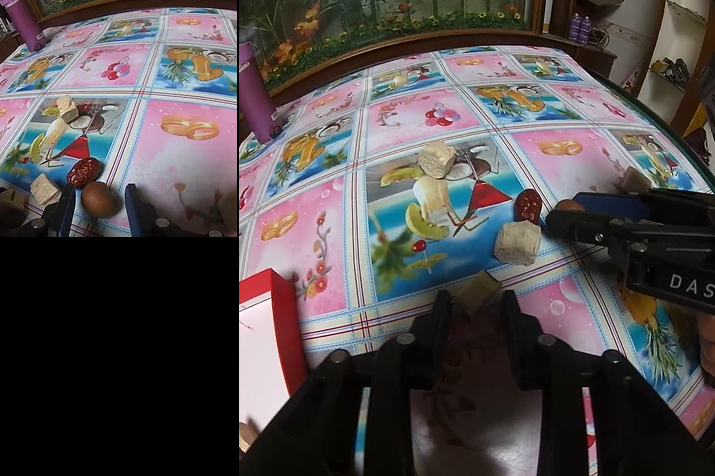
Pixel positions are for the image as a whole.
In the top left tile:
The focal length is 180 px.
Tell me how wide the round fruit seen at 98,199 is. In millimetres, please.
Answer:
Approx. 26 millimetres
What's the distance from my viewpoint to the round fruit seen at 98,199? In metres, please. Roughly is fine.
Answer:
Approx. 0.11 metres
